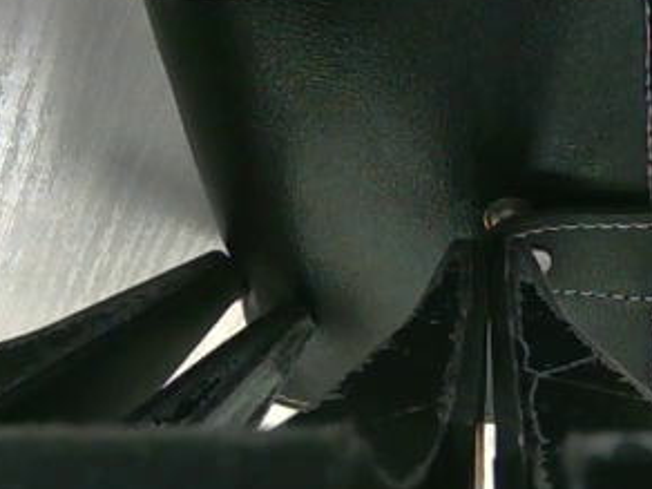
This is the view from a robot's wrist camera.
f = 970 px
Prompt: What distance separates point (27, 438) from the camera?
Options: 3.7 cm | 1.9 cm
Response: 3.7 cm

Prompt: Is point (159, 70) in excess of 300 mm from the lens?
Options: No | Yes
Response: No

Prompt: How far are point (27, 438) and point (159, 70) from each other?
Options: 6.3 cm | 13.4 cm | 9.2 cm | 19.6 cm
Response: 13.4 cm

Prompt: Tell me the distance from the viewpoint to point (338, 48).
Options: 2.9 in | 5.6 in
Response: 5.6 in

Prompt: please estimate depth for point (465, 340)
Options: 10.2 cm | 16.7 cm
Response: 10.2 cm

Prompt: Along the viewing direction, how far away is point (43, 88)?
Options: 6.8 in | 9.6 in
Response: 6.8 in

